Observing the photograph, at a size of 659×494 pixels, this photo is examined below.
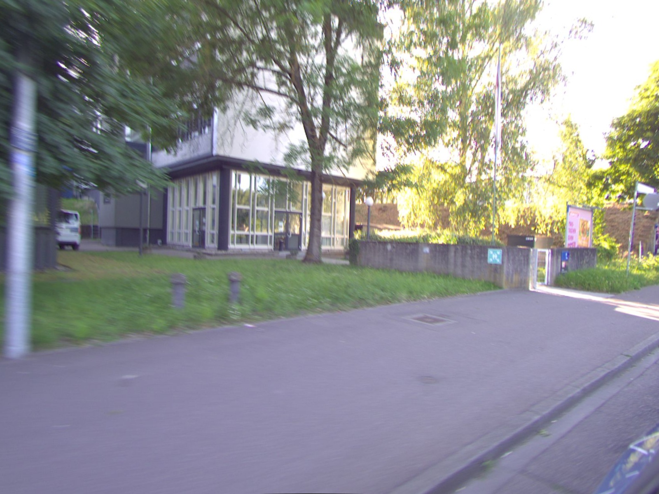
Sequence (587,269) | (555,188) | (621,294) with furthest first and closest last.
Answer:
(555,188) > (587,269) > (621,294)

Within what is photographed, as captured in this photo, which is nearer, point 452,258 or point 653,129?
point 452,258

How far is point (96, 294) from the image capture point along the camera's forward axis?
628cm

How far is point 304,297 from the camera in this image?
7582 millimetres

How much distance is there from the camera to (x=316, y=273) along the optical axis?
11162 millimetres

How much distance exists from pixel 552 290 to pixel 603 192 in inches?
688

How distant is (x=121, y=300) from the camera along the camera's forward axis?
243 inches

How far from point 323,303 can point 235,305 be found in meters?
1.76

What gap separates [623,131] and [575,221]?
5947 mm

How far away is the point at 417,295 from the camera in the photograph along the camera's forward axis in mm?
9216

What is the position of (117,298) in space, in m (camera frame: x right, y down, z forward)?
(-3.31, 0.77, 6.26)

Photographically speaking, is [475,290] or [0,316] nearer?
[0,316]

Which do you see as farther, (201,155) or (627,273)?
(201,155)

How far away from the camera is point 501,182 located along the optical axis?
23123mm

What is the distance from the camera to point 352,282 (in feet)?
29.2

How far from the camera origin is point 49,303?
18.9 feet

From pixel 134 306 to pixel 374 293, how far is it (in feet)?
15.6

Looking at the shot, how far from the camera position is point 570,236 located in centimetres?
2179

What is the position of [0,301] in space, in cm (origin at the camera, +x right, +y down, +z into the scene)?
(-465, 74, 560)

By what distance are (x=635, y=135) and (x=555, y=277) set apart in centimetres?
1415

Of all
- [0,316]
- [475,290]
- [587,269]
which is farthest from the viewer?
[587,269]

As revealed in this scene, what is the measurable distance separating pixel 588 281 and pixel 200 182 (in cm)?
2415

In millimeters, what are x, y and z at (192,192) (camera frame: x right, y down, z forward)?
(-9903, -3785, 29072)
